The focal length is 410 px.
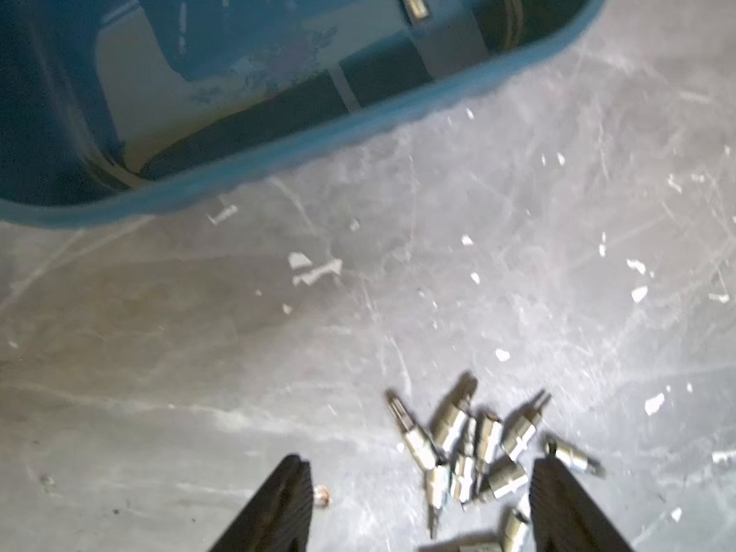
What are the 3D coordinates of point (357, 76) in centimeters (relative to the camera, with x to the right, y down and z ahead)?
(-0.4, -9.2, 19.8)

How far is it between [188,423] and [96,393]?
0.041 m

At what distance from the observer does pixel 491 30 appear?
0.646ft

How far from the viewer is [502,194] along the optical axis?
0.204m

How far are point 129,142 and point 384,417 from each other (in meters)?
0.166

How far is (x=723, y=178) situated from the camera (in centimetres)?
20.7

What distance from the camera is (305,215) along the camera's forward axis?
20.2 centimetres

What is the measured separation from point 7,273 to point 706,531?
14.09 inches

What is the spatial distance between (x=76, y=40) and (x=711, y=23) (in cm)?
32.6

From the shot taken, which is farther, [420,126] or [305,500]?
[420,126]

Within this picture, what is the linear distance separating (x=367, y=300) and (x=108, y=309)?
0.115 meters

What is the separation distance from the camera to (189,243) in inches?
7.93

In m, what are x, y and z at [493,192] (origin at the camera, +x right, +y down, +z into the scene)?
(0.065, -0.040, 0.204)

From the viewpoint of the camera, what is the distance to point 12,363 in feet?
0.658

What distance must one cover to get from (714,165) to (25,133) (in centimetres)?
32.6

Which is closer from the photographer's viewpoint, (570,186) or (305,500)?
(305,500)

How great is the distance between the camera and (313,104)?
19.8 centimetres

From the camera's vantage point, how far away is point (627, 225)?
0.675 ft

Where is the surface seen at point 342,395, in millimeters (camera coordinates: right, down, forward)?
(-11, 52, 204)

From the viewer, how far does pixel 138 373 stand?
7.95 inches

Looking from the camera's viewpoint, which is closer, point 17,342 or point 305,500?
point 305,500
